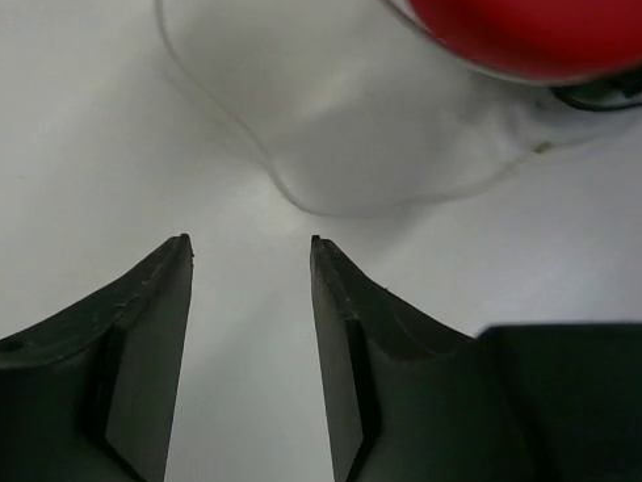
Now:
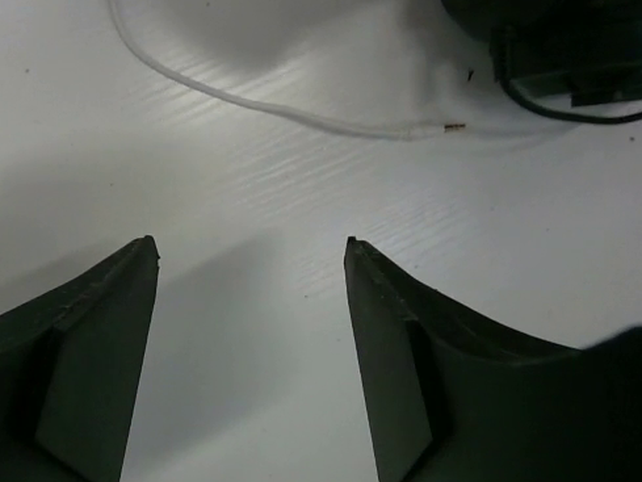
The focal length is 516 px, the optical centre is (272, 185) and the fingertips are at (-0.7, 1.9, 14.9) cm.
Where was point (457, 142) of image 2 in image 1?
[549, 156]
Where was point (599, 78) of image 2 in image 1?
[635, 70]
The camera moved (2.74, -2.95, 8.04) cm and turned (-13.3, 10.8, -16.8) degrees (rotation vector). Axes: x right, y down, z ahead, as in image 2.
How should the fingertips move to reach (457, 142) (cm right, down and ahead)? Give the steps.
Same point in image 1: (549, 156)
Lens distortion: small
Corrected for the turn = (549, 156) rotated by (13.3, -10.8, 16.8) degrees = (453, 105)
Shift in y = 105 - 142 = -37 px
Pixels from centre = 105 - 185 = -80 px
Depth = (focal length * move down - pixels from centre * move ahead) / shift = (516 * (-2.95) - (-80) * 8.04) / (-37) = (-1522.2 - (-643.2)) / (-37) = -879 / (-37) = 23.8 cm
Right of the camera = (x - centre x) * depth / focal length = (457 - 272) * 23.8 / 516 = 8.5 cm
Down from the camera = (y - centre y) * depth / focal length = (142 - 185) * 23.8 / 516 = -2.0 cm
Offset = (right, down, depth) - fingertips = (8.5, -2.0, 23.8) - (-0.7, 1.9, 14.9) = (9.2, -3.9, 8.9) cm
Between the fingers? no
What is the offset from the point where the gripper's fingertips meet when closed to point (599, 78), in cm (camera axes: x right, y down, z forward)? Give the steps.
Same point in image 1: (635, 70)
Lens distortion: small
Corrected for the turn = (635, 70) rotated by (13.3, -10.8, 16.8) degrees = (553, 52)
Shift in x = 553 - 599 = -46 px
Pixels from centre = 553 - 272 = 281 px
Depth = (focal length * move right - pixels from centre * move ahead) / shift = (516 * 2.74 - 281 * 8.04) / (-46) = (1413.84 - 2259.24) / (-46) = -845.4 / (-46) = 18.4 cm
Right of the camera ~ 11.8 cm
Down from the camera ~ -3.9 cm
Offset = (right, down, depth) - fingertips = (11.8, -3.9, 18.4) - (-0.7, 1.9, 14.9) = (12.5, -5.8, 3.5) cm
Between the fingers? no
